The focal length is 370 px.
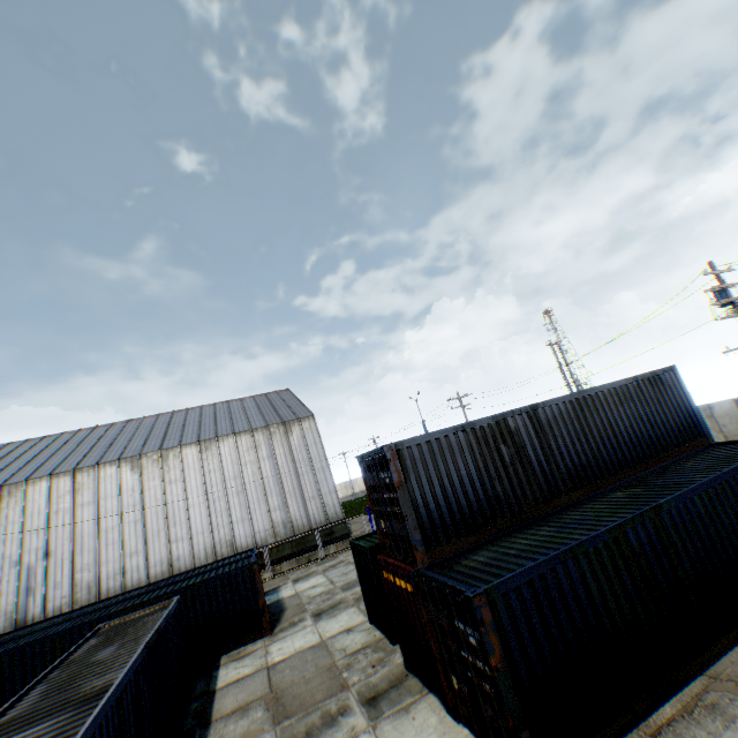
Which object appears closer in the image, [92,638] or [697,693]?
[697,693]

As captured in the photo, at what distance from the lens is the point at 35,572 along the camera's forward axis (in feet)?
80.2

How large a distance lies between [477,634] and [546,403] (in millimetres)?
7179

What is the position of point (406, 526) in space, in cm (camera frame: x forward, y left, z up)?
(905, -92, -386)

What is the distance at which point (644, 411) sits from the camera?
12.8 metres

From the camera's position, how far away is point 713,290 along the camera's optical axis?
15.1 metres

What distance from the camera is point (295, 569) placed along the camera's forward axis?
2620 cm

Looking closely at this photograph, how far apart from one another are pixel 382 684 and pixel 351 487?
70165mm

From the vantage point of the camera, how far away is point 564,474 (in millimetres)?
10938

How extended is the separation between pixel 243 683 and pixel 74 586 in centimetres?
2009

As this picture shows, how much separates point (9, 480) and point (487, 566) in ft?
116

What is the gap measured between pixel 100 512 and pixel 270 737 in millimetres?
24832

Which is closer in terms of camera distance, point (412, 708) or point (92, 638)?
point (412, 708)

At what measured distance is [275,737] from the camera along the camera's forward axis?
359 inches

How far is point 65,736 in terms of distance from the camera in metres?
5.97

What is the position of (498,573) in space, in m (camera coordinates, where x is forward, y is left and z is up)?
(7.36, -2.59, -4.08)

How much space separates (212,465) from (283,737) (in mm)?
24085

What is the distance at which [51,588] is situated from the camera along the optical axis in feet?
79.5

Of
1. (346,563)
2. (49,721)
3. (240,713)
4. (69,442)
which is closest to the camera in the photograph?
(49,721)

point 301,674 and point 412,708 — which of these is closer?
point 412,708

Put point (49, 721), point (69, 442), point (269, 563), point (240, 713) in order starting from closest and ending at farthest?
1. point (49, 721)
2. point (240, 713)
3. point (269, 563)
4. point (69, 442)

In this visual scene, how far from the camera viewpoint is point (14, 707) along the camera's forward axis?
7.90 metres

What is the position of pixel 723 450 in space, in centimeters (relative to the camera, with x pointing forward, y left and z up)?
(1201, -1154, -265)
